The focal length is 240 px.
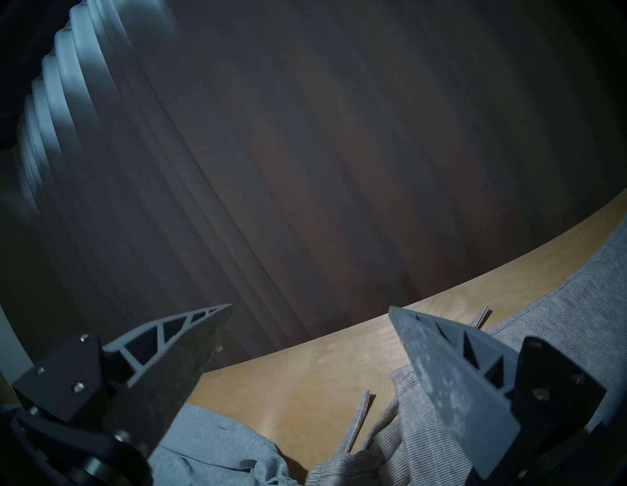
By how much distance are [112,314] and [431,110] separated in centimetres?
193.9

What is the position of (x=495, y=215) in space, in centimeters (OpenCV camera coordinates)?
(55.7, -7.9, 65.5)

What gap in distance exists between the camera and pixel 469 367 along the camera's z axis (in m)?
0.060

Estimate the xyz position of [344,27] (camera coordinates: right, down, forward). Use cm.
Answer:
(9.9, -61.2, 59.2)

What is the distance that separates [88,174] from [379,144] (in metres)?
1.385

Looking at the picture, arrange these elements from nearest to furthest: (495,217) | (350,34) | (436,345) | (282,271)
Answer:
1. (436,345)
2. (350,34)
3. (495,217)
4. (282,271)

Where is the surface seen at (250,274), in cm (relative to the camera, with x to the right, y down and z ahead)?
(-23.7, 13.0, 94.6)

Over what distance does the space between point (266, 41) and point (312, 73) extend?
19.1 cm

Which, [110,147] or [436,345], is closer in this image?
[436,345]

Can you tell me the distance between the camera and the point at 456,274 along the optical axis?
74.6 cm

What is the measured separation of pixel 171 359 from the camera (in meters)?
0.069

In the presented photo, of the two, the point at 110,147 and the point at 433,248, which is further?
the point at 110,147

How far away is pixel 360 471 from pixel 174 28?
4.093 ft

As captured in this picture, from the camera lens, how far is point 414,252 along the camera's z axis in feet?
2.495

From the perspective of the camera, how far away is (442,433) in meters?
0.114

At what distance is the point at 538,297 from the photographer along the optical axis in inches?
6.50

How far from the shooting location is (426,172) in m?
0.672

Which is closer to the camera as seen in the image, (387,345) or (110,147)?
(387,345)

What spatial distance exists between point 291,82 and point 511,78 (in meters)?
0.637

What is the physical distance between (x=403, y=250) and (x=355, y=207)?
212mm

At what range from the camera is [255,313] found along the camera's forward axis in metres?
1.006

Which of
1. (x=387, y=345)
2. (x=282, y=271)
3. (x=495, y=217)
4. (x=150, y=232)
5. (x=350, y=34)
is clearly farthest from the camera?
(x=150, y=232)

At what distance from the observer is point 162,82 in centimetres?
80.0
